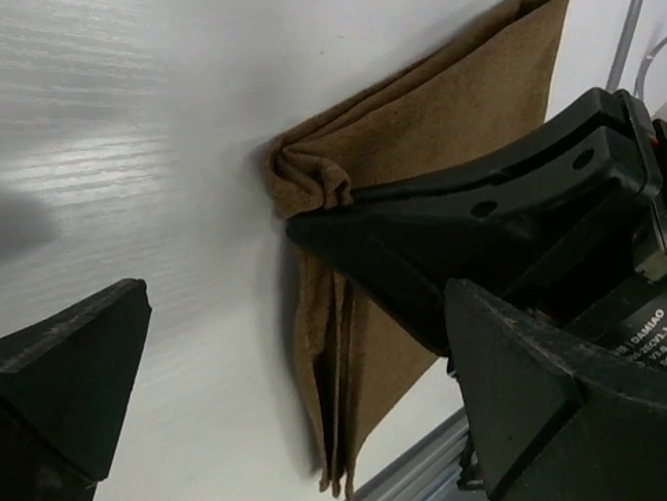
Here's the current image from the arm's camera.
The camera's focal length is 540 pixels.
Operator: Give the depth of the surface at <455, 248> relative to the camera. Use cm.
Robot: approx. 18.8 centimeters
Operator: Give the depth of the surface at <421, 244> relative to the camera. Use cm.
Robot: approx. 19.5 centimeters
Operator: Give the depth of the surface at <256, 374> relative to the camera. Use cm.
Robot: approx. 25.6 centimeters
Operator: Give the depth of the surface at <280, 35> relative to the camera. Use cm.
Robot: approx. 18.7 centimeters
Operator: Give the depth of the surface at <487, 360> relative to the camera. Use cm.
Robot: approx. 11.4 centimeters
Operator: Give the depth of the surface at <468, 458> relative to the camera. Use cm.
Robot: approx. 59.0 centimeters
